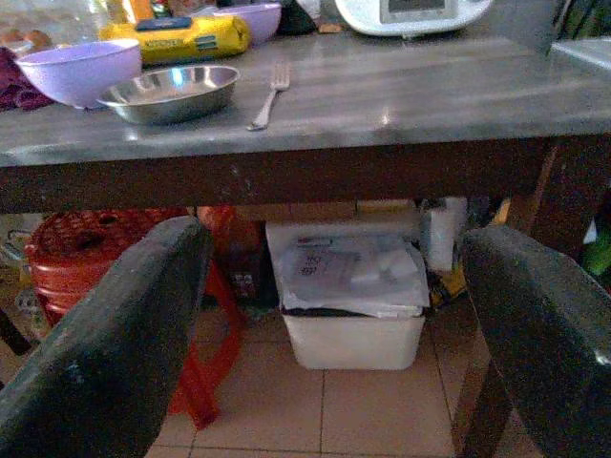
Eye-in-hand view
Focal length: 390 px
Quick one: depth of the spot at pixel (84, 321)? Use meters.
0.061 m
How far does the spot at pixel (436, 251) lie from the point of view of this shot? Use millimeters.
895 mm
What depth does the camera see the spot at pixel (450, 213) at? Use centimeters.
86.2 cm
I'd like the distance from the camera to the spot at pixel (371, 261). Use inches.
35.2 in
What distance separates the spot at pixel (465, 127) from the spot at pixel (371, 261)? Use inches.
22.7 in
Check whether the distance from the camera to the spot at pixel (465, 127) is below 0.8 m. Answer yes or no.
yes
